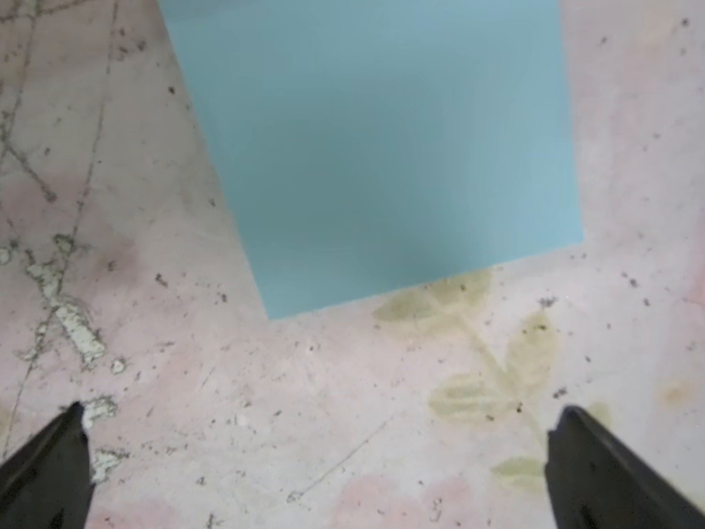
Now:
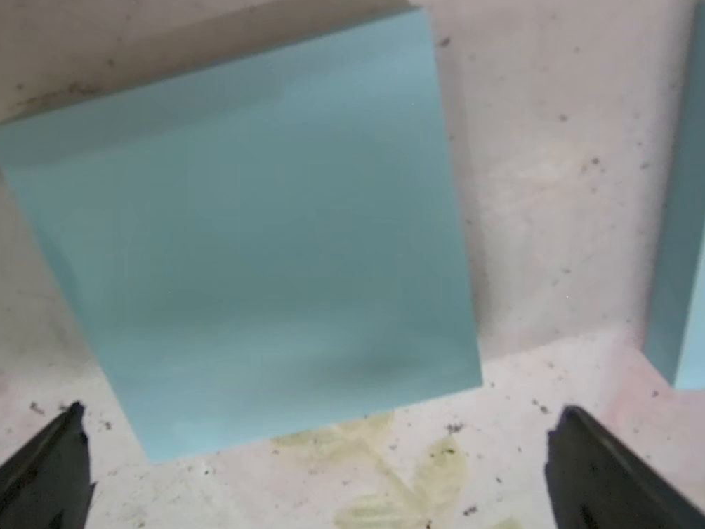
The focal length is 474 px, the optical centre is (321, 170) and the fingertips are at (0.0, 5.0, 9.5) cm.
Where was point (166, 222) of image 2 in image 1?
[301, 74]
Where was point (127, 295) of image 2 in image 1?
[261, 148]
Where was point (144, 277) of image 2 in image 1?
[277, 129]
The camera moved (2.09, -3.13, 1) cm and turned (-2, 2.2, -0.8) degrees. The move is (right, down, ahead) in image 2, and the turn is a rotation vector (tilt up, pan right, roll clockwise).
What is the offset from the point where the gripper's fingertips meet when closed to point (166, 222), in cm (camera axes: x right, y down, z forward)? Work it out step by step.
Match in image 1: (301, 74)
Lens distortion: small
Without the rotation = (301, 74) rotated by (2, -2.2, 0.8) degrees = (284, 56)
Parallax in y = 56 - 222 = -166 px
Pixels from centre = 56 - 170 = -114 px
Depth = (focal length × move down - pixels from centre × move ahead) / parallax = (474 × (-3.13) - (-114) × 1) / (-166) = (-1483.62 - (-114)) / (-166) = -1369.62 / (-166) = 8.3 cm
Right of the camera = (x - centre x) × depth / focal length = (166 - 321) × 8.3 / 474 = -2.7 cm
Down from the camera = (y - centre y) × depth / focal length = (222 - 170) × 8.3 / 474 = 0.9 cm
From the fingertips = (right, down, depth) - fingertips = (-2.7, 0.9, 8.3) - (0.0, 5.0, 9.5) = (-2.7, -4.1, -1.2) cm
Between the fingers? no
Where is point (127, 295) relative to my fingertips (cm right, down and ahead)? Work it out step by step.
Match in image 1: (261, 148)
Lens distortion: small
Without the rotation = (261, 148) rotated by (2, -2.2, 0.8) degrees = (243, 130)
Parallax in y = 130 - 295 = -165 px
Pixels from centre = 130 - 170 = -40 px
Depth = (focal length × move down - pixels from centre × move ahead) / parallax = (474 × (-3.13) - (-40) × 1) / (-165) = (-1483.62 - (-40)) / (-165) = -1443.62 / (-165) = 8.7 cm
Right of the camera = (x - centre x) × depth / focal length = (127 - 321) × 8.7 / 474 = -3.6 cm
Down from the camera = (y - centre y) × depth / focal length = (295 - 170) × 8.7 / 474 = 2.3 cm
From the fingertips = (right, down, depth) - fingertips = (-3.6, 2.3, 8.7) - (0.0, 5.0, 9.5) = (-3.6, -2.7, -0.8) cm
Between the fingers? no
